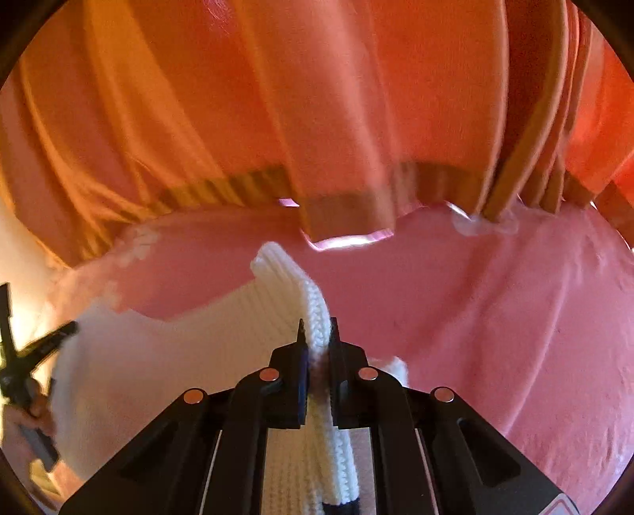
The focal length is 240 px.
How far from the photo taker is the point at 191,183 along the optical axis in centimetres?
33.2

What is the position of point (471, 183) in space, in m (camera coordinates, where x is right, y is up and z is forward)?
(0.193, 0.100, 0.250)

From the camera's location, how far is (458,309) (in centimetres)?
21.5

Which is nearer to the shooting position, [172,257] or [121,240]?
[172,257]

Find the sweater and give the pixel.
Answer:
[178, 357]

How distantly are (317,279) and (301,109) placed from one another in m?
0.18

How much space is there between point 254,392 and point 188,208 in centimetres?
40.8

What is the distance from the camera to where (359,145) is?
19.4 centimetres

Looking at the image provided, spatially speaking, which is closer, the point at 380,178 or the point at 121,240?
the point at 380,178

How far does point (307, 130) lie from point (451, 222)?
0.728 feet

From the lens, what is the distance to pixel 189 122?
0.23m

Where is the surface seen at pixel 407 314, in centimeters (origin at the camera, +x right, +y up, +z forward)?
(9.0, -5.1, 22.7)

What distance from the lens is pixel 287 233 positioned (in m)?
0.33

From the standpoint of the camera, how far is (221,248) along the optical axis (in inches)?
13.09

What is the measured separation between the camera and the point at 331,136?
187mm

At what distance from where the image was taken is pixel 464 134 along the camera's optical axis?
20.0 cm

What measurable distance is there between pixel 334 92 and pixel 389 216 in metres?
0.16

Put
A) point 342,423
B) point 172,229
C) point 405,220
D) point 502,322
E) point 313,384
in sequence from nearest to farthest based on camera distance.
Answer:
point 342,423 → point 313,384 → point 502,322 → point 405,220 → point 172,229
